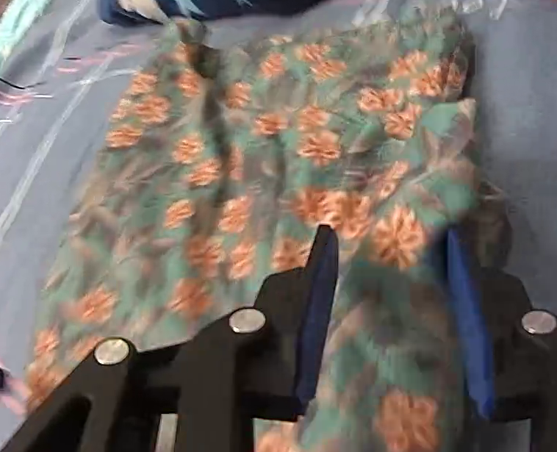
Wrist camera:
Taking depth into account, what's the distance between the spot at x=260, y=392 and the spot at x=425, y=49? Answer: Approximately 19.8 centimeters.
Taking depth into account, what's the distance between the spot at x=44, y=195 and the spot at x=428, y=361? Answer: Approximately 33.2 centimeters.
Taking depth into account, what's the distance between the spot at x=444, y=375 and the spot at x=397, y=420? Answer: Approximately 1.9 centimeters.
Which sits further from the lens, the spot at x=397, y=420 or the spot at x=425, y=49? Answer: Looks like the spot at x=425, y=49.
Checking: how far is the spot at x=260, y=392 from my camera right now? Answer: I'd say 7.6 centimeters.
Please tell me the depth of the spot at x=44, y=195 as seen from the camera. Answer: The camera is 34.5 centimeters from the spot at x=44, y=195.
